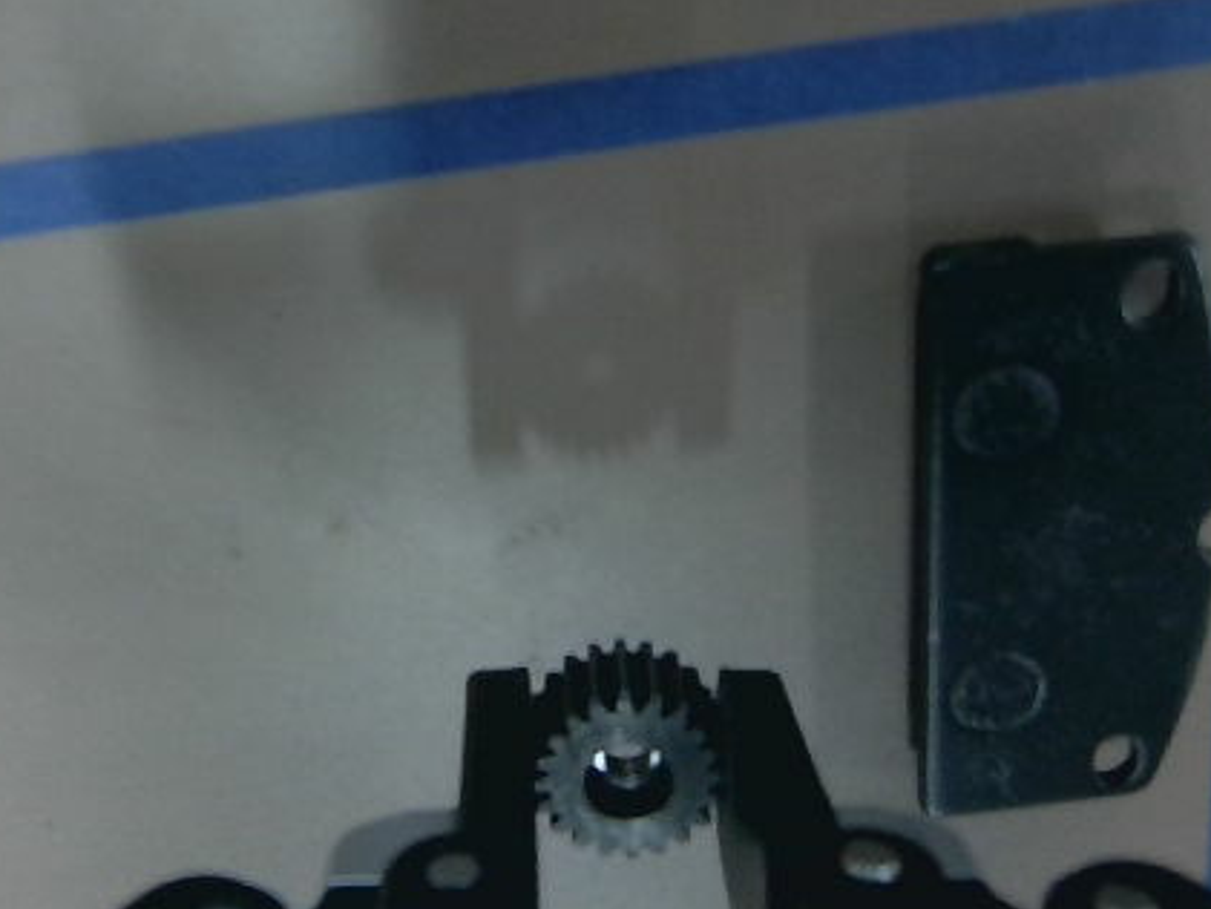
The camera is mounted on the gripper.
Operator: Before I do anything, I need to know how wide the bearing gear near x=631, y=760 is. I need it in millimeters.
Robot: 18 millimeters or so.
